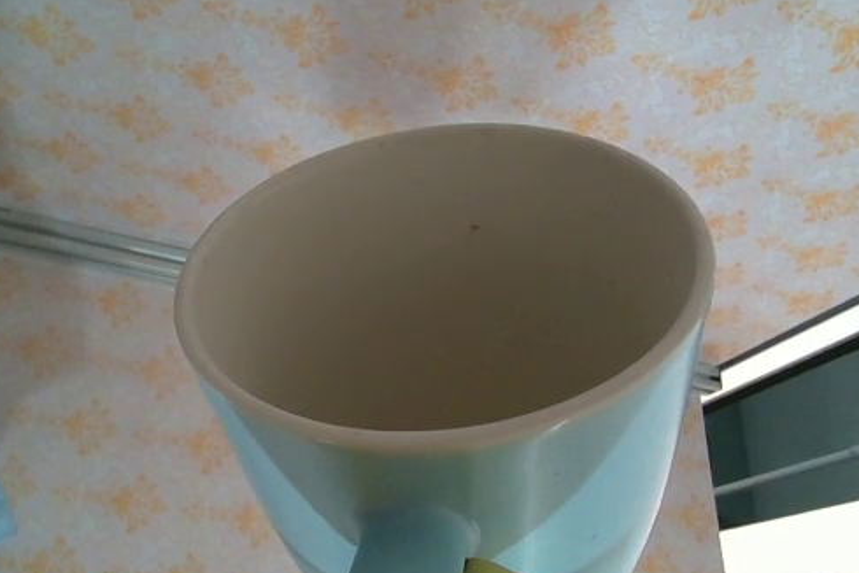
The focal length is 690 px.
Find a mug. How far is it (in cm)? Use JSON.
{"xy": [449, 316], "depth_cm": 14.9}
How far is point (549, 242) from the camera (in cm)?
13.6
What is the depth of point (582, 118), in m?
0.564
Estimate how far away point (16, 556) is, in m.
0.641
